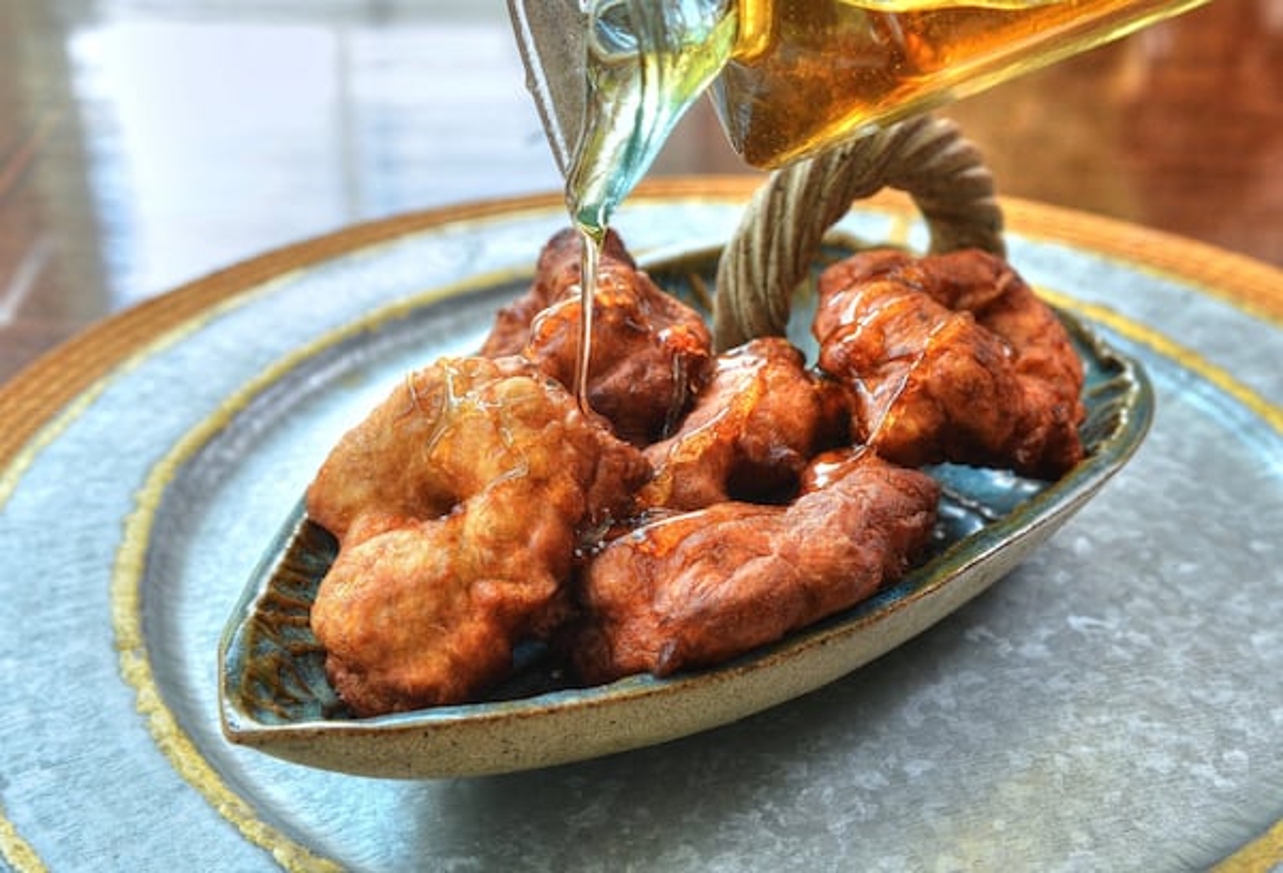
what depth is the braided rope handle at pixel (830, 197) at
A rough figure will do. ~21 in
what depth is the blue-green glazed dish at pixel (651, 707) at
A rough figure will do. ~17 in
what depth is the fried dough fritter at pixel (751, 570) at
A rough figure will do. ~17 in
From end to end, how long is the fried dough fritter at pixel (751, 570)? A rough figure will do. ~3 in
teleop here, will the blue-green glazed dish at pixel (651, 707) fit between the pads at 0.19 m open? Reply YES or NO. YES
